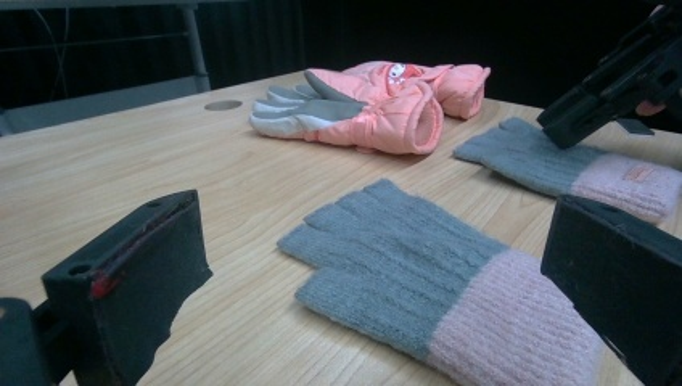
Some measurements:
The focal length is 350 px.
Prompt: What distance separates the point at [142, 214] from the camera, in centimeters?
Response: 7.7 cm

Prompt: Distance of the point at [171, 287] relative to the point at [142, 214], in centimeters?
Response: 1.8 cm

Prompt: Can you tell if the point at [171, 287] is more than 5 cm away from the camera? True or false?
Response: true

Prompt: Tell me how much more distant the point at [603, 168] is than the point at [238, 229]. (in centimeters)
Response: 3.8 cm

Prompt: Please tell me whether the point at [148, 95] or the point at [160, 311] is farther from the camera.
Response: the point at [148, 95]

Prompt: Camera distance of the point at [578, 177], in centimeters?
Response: 25.4 cm

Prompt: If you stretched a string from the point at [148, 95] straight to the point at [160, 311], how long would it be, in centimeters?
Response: 166.4 cm

